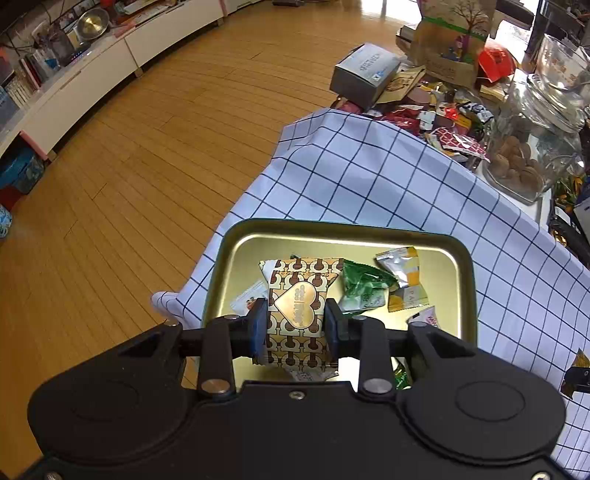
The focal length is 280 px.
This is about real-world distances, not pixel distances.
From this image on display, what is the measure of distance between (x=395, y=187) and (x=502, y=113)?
0.25 meters

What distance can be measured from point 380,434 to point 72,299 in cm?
97.3

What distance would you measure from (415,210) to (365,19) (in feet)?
5.74

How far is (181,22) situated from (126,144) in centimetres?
98.4

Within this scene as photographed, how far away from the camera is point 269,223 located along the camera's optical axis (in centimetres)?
34.1

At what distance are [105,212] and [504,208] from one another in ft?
3.51

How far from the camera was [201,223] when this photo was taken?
730 millimetres

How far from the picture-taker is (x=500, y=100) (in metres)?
0.38

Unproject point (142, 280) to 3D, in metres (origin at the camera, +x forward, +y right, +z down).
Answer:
(0.668, -0.428, 0.110)

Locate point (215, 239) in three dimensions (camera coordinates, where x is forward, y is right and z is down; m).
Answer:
(0.362, -0.111, -0.002)

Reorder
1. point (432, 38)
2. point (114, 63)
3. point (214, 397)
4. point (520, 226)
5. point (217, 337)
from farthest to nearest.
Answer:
1. point (114, 63)
2. point (432, 38)
3. point (520, 226)
4. point (217, 337)
5. point (214, 397)

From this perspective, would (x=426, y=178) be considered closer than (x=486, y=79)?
Yes

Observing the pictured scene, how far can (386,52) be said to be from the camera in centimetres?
39.3

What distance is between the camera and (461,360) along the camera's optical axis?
0.06 metres

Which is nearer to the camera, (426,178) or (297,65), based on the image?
(426,178)

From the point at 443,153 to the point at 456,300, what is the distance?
7.95 inches

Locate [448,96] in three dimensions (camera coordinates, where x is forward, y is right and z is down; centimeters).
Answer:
(43.2, 29.7, -28.5)

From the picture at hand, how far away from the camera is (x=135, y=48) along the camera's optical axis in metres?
1.07

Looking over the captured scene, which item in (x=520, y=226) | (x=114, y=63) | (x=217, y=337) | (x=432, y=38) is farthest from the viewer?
(x=114, y=63)

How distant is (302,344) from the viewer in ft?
0.45

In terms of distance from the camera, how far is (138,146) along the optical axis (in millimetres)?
915

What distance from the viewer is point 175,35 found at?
1.22m
